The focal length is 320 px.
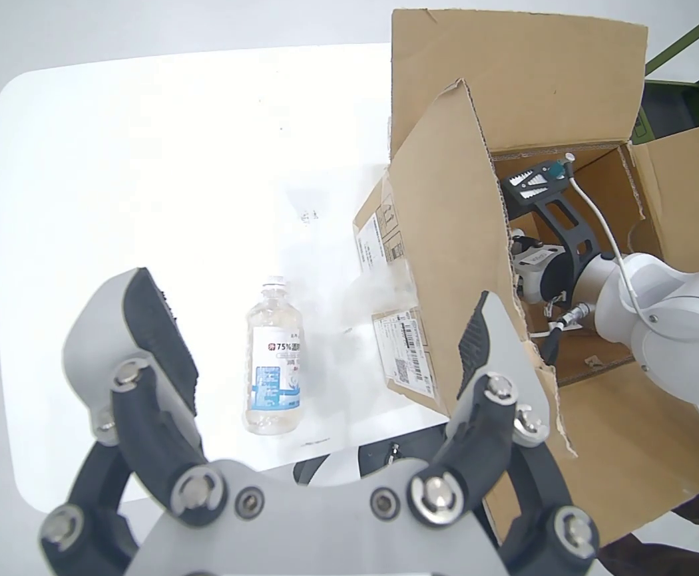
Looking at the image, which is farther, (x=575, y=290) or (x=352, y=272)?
(x=352, y=272)

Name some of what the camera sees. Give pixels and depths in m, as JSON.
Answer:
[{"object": "box", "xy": [506, 78], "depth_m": 0.290}, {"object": "bottle", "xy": [275, 357], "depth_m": 0.350}]

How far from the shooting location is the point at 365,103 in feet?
1.612

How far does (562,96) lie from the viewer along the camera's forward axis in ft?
1.050

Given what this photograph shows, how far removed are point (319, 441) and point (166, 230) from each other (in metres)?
0.341

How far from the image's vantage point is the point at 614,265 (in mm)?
275

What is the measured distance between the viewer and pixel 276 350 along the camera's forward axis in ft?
1.158

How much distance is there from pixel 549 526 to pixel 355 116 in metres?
0.524

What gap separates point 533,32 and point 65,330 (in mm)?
589

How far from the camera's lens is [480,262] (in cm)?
20.5

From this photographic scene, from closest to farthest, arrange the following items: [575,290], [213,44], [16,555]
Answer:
[575,290] < [16,555] < [213,44]

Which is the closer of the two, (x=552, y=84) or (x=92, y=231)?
(x=552, y=84)

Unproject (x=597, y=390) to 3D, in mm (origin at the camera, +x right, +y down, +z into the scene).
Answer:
(238, 99, 316)

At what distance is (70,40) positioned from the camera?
955 millimetres

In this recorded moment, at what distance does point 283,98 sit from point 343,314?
0.337 metres

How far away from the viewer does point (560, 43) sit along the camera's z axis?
28.6 centimetres

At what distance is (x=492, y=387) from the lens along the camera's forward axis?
8.8 cm

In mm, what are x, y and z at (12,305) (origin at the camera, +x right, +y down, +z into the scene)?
(-419, 23, 339)
